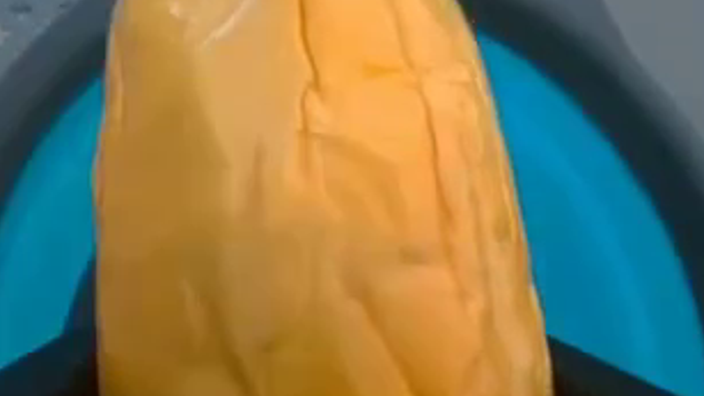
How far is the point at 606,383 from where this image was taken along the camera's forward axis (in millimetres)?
87

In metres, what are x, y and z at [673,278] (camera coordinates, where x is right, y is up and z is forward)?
(0.088, -0.023, 0.220)

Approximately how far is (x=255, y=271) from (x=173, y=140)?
0.017 m

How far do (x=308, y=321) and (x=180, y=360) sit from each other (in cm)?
1.5

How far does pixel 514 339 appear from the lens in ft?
0.273

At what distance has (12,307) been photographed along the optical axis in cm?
14.4

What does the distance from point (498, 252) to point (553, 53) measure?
135 millimetres

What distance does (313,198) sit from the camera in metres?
0.075

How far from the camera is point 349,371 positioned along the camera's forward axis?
7.3 cm

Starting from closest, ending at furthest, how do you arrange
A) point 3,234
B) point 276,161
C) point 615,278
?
point 276,161, point 3,234, point 615,278

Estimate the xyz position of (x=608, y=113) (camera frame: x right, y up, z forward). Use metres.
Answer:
(0.068, 0.023, 0.212)

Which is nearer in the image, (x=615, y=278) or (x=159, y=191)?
(x=159, y=191)

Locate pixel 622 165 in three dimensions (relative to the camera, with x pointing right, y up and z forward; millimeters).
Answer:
(73, 9, 218)

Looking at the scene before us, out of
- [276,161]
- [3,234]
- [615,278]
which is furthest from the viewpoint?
[615,278]

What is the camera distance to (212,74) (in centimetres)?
7.8

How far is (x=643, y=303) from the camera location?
0.721 feet

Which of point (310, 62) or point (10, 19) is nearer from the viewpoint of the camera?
point (310, 62)

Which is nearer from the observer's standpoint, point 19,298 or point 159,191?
point 159,191

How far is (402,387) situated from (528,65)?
151 millimetres

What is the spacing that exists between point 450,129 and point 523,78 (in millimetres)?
132

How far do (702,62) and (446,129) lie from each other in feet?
6.687

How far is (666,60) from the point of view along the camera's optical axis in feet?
6.133

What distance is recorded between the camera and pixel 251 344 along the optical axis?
0.073 m
